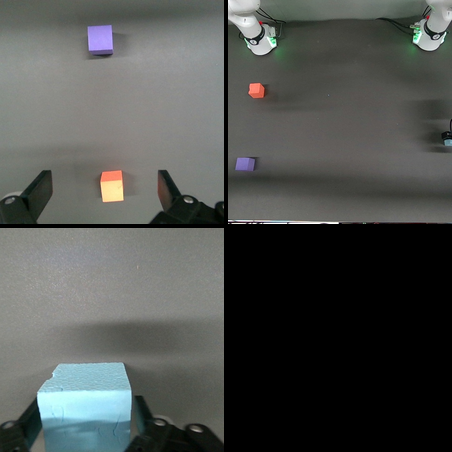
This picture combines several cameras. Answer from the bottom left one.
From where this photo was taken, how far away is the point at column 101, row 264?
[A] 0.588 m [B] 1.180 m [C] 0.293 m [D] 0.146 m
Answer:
[D]
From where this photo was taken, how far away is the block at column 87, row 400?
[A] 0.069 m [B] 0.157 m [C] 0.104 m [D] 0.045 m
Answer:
[C]
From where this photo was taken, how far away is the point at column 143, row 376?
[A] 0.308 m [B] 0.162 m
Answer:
[B]
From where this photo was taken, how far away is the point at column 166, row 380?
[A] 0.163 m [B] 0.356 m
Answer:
[A]
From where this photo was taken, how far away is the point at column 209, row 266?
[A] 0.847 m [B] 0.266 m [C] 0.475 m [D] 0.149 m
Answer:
[D]
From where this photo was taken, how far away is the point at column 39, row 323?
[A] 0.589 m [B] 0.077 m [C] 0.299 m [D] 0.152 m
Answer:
[D]
